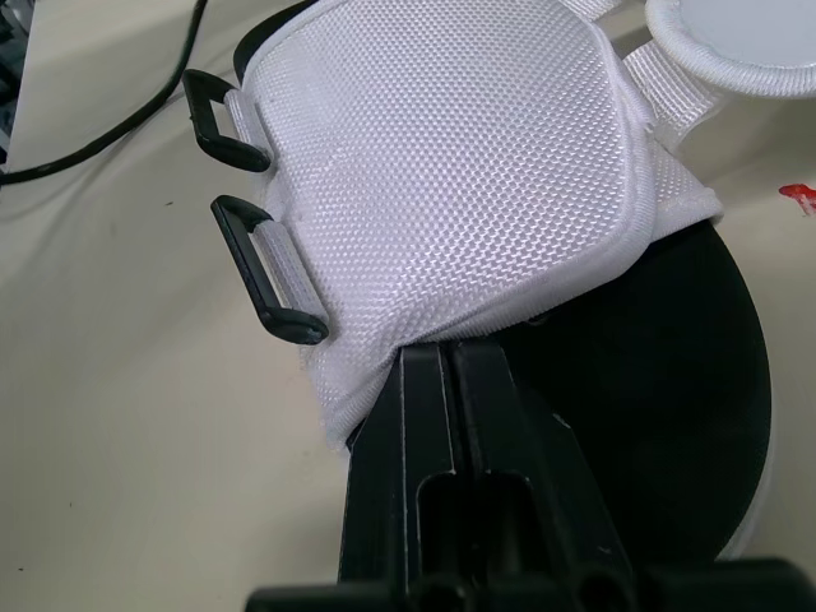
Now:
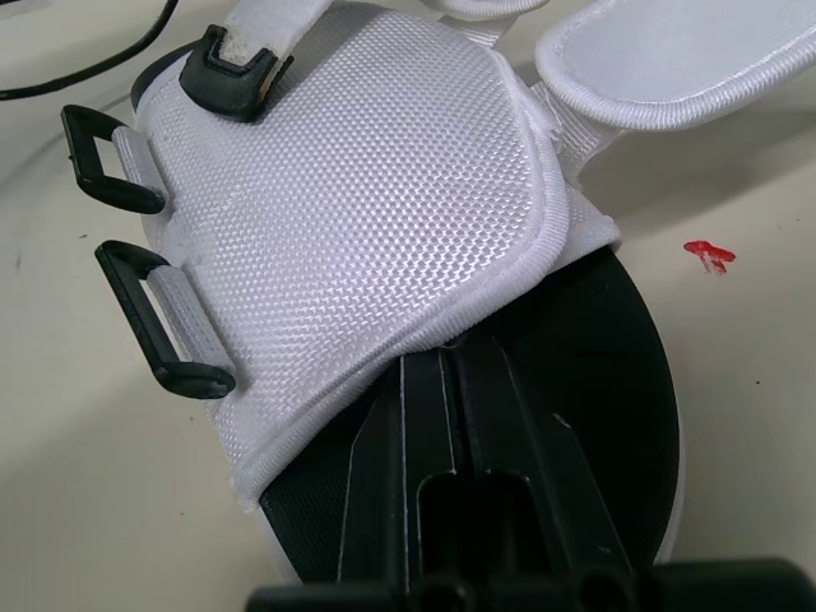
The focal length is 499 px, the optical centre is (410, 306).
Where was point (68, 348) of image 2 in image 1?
[170, 304]
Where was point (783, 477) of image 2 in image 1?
out of view
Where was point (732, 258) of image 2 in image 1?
out of view
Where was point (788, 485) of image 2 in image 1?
out of view
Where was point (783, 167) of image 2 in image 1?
out of view
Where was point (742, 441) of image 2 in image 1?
out of view
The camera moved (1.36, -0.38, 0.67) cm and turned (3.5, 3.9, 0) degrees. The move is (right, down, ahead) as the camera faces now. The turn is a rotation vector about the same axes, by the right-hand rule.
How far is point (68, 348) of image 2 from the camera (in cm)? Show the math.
Same point in image 1: (170, 304)
Lens distortion: small
Without the rotation = (170, 304) rotated by (-3.5, -3.9, 0) degrees = (126, 335)
Parallax in x = 126 − 68 = 58 px
Pixels from centre = 126 − 410 = -284 px
Depth = (focal length × move right − pixels from centre × move ahead) / parallax = (499 × 1.36 − (-284) × 0.67) / 58 = (678.64 − (-190.28)) / 58 = 868.92 / 58 = 15.0 cm
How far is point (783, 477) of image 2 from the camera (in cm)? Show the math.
Same point in image 1: out of view, so can't triangulate
Estimated depth ≈ 9.4 cm
